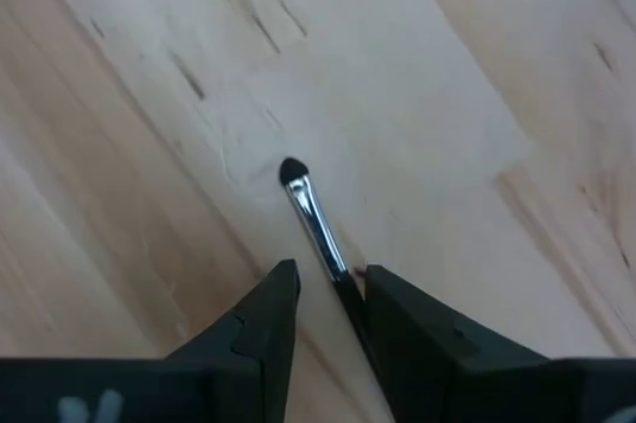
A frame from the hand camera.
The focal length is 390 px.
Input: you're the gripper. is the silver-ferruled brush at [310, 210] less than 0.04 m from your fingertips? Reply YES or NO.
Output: YES
